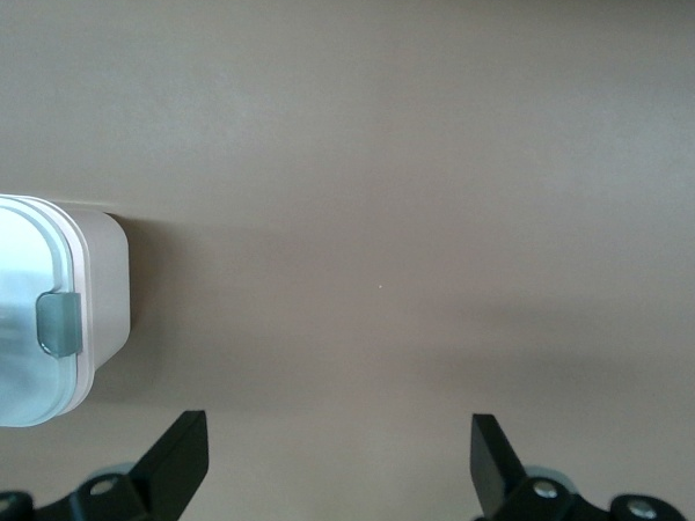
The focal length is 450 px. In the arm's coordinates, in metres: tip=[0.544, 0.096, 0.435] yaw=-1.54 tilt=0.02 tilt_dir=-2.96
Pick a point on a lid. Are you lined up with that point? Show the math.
Lid: pixel (39, 301)
Going straight down, the gripper lands at: (361, 262)
Offset right in the picture ≈ -0.312 m
Offset up in the picture ≈ -0.014 m
Picture right, in the arm's axes = (cos(yaw), sin(yaw)) = (cos(-1.54), sin(-1.54)) = (0.031, -1.000)
Picture up, in the arm's axes = (-sin(yaw), cos(yaw)) = (1.000, 0.031)
Move = offset right × picture right + offset up × picture up = -0.312 × (0.031, -1.000) + (-0.014) × (1.000, 0.031) = (-0.024, 0.312) m
Goal = tip + move = (0.544, 0.096) + (-0.024, 0.312) = (0.520, 0.408) m
Length of the move = √((-0.024)² + 0.312²) = 0.313 m
Lined up (within 0.02 m)? 0.313 ≥ 0.02, so no
